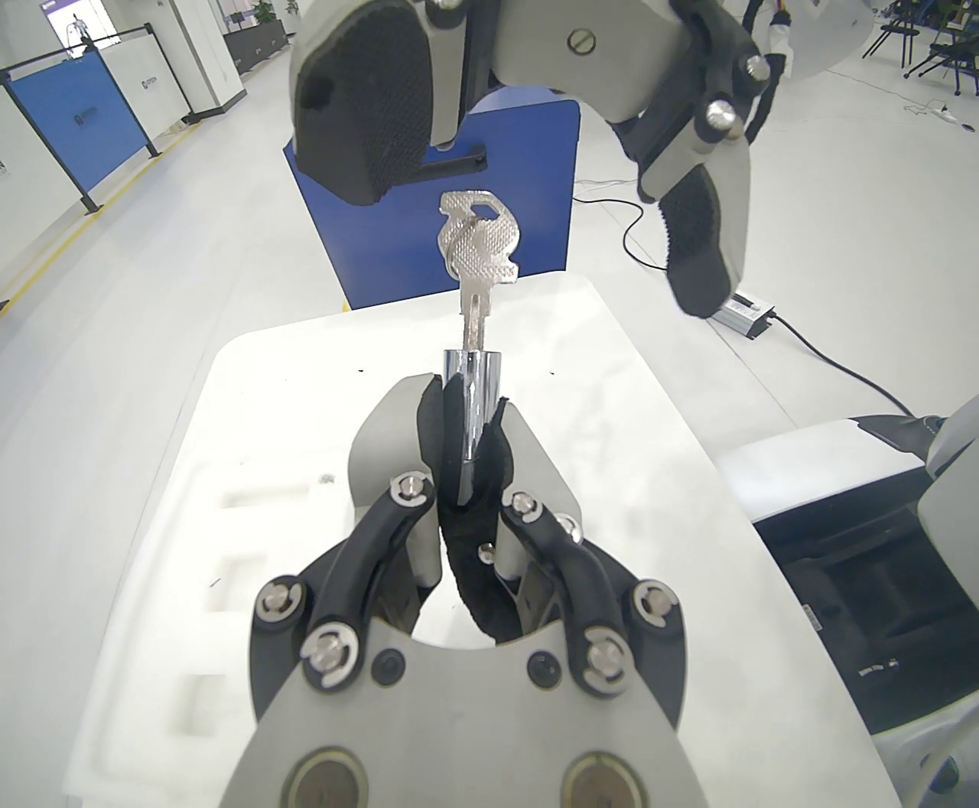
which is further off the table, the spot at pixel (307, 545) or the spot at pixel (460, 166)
the spot at pixel (460, 166)
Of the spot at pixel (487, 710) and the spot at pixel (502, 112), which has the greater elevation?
the spot at pixel (487, 710)
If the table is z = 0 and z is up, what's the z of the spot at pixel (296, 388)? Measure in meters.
about 0.000 m
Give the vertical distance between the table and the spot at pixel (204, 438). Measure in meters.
about 0.000 m
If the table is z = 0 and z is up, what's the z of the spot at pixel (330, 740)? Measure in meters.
about 0.277 m
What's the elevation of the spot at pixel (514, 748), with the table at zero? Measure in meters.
about 0.274 m
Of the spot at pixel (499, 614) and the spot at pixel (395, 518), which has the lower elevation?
the spot at pixel (499, 614)
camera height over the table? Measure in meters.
about 0.342 m
